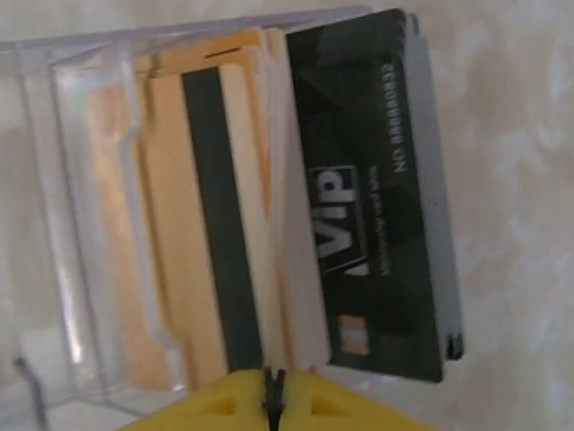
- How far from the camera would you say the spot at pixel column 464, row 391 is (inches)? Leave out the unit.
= 11.2
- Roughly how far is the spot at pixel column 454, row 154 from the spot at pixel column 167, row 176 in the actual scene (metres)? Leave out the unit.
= 0.145
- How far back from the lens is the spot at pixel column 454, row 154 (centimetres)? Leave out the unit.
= 27.3
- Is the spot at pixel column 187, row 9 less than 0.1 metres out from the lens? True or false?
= False.
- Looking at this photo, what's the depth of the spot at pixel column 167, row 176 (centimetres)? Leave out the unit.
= 17.0
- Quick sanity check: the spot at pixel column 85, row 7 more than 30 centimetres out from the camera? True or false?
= False.
